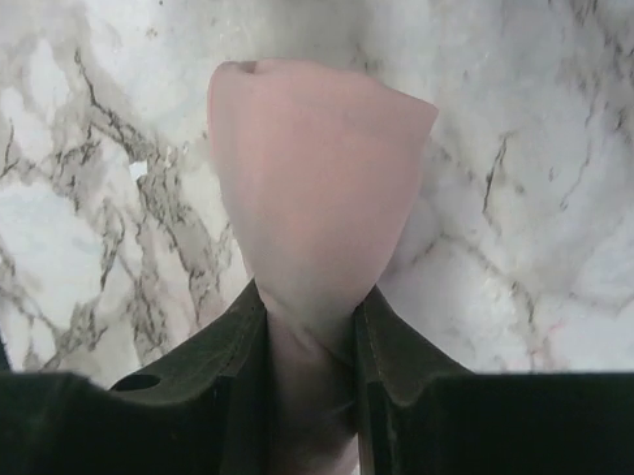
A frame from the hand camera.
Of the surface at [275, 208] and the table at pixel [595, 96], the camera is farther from the table at pixel [595, 96].
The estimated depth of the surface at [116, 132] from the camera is 17.8cm.
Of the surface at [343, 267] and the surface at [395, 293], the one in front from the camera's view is the surface at [343, 267].
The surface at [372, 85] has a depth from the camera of 10.3cm.
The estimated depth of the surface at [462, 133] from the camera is 16.0cm.
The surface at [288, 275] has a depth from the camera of 10.9cm.
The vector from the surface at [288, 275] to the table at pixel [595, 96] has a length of 11.4cm.
